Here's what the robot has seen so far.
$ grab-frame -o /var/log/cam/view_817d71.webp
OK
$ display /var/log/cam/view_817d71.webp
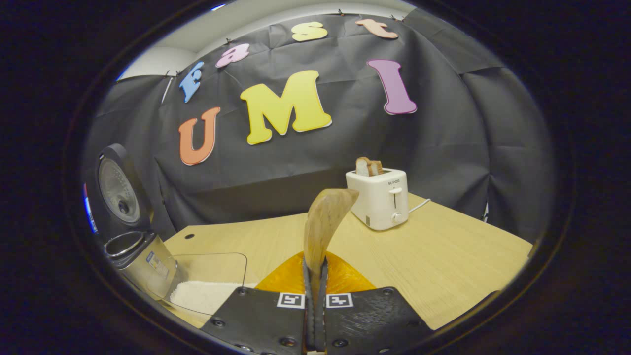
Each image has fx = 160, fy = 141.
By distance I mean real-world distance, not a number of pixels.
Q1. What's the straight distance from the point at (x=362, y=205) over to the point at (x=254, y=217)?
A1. 19.1 in.

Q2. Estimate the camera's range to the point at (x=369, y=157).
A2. 21.6 in.

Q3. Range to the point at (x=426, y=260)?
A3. 9.2 in.

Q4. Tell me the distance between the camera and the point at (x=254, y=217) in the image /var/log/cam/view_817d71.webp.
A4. 27.2 in.

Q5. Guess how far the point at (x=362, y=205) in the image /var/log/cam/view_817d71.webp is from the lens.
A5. 17.3 in.

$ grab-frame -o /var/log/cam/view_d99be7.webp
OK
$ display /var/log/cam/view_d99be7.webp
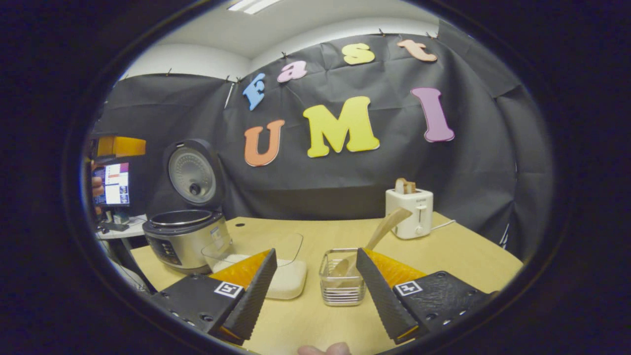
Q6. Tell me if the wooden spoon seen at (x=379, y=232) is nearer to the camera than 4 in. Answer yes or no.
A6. No.

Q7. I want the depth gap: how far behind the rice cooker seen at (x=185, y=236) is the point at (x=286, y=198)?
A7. 24.0 in.

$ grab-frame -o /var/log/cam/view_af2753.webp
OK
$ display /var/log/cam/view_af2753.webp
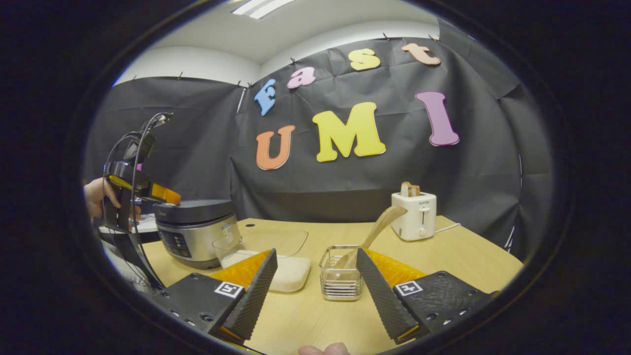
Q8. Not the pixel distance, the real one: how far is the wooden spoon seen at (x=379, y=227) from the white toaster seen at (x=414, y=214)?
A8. 11.1 in.

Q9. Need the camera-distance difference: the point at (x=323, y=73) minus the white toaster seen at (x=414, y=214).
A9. 14.9 in.

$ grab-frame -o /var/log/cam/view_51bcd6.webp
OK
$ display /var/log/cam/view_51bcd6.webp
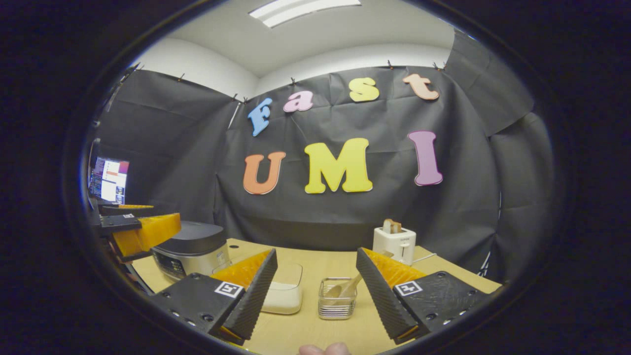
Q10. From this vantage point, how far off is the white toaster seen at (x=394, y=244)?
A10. 18.6 in.

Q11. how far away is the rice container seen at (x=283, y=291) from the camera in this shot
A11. 12.0 in.

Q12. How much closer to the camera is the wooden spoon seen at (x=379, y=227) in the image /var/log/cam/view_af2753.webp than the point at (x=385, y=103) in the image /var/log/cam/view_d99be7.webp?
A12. 13.5 in.

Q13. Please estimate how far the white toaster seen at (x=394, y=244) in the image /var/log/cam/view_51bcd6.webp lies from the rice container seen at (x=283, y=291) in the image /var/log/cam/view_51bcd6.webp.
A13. 15.2 in.

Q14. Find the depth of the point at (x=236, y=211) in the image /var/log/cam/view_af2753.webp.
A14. 45.3 in.

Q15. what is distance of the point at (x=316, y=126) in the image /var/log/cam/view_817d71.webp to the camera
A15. 20.9 in.

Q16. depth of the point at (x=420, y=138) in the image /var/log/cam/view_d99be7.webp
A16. 20.6 in.

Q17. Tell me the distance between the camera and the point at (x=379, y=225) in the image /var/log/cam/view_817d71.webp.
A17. 15.3 in.

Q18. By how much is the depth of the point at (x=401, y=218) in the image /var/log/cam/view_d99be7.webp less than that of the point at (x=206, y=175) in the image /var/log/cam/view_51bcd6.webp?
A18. 34.1 in.

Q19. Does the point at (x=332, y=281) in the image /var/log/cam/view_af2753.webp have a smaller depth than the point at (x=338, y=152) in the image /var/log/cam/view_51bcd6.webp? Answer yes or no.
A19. Yes.

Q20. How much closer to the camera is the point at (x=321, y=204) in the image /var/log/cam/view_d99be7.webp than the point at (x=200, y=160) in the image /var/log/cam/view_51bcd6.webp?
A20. 9.6 in.

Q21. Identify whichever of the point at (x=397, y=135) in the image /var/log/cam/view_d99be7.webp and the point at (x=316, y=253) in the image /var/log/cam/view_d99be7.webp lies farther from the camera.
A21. The point at (x=397, y=135) in the image /var/log/cam/view_d99be7.webp.

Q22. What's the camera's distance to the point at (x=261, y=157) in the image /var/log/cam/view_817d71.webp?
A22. 23.5 in.

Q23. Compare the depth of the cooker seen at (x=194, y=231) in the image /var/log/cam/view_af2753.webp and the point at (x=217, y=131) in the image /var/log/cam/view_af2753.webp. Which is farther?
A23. The point at (x=217, y=131) in the image /var/log/cam/view_af2753.webp.

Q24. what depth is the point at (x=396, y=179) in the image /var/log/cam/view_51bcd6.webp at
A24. 26.0 in.

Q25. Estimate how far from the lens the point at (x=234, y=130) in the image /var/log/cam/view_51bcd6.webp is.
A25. 48.0 in.

